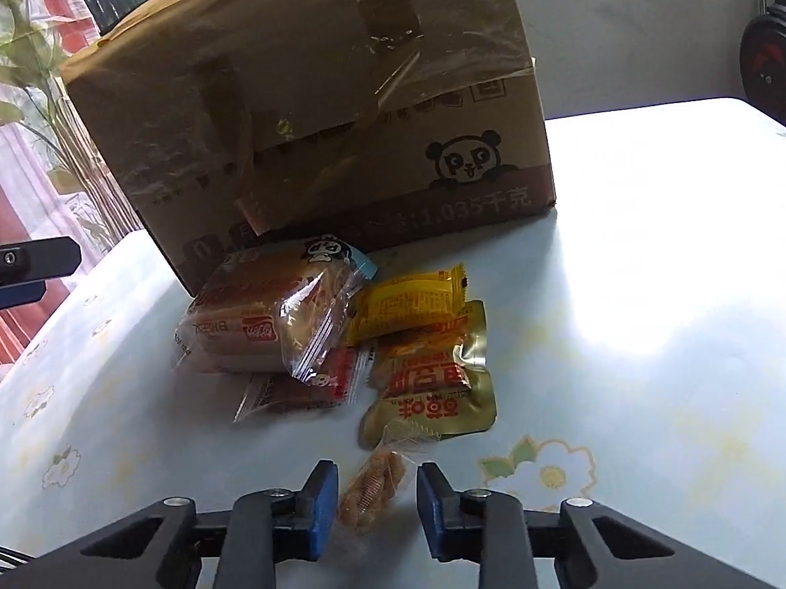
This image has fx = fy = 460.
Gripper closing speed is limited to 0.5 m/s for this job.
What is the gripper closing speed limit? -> 0.5 m/s
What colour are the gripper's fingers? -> The gripper's fingers are black.
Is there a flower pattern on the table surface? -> Yes, there is.
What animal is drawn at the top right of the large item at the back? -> Panda
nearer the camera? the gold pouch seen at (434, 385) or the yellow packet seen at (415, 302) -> the gold pouch
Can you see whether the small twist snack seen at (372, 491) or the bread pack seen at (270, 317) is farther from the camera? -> the bread pack
